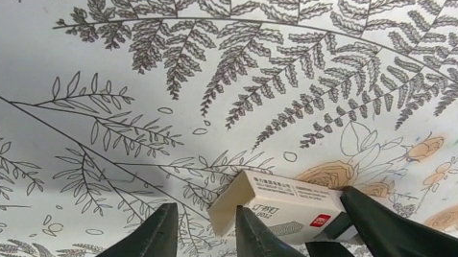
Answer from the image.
**You're trying to reach the small white box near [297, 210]. Move left or right?**
Right.

